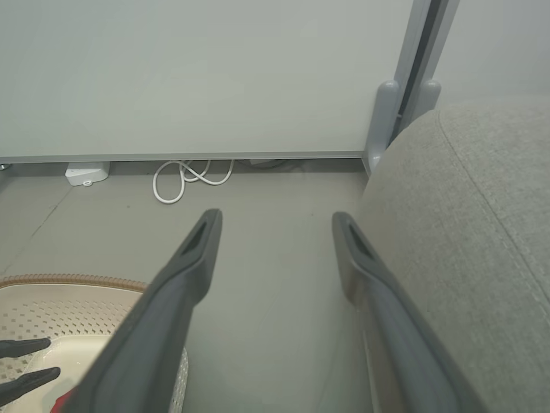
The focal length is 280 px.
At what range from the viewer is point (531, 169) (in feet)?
0.575

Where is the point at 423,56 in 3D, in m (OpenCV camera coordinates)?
(0.267, -0.271, 0.490)

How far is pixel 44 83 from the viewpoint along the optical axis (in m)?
0.533

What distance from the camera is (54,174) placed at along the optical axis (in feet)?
2.424

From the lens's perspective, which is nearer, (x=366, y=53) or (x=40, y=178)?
(x=366, y=53)

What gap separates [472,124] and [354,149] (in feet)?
1.366

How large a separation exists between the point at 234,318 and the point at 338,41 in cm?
50.3

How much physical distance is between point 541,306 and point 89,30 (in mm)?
660

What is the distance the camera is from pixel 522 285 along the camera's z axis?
138 mm

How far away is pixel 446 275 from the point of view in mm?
177

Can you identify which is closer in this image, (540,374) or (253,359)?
(540,374)

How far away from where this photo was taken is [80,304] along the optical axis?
0.376m

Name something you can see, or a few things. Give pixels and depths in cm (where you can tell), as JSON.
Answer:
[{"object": "white partition", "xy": [172, 74], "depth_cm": 51.9}, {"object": "looped white cable", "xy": [180, 180]}, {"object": "seat", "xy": [515, 229], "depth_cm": 15.6}, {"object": "basket", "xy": [46, 280], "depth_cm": 34.3}, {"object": "white plug box", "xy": [85, 172], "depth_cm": 69.2}]

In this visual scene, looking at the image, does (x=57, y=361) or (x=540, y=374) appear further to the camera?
(x=57, y=361)

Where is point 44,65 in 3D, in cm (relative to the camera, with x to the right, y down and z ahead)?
(-43.2, -26.4, 50.8)

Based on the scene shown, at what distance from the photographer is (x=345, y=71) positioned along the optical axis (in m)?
0.509

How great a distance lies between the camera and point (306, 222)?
23.70 inches

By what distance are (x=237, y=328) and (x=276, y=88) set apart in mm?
438
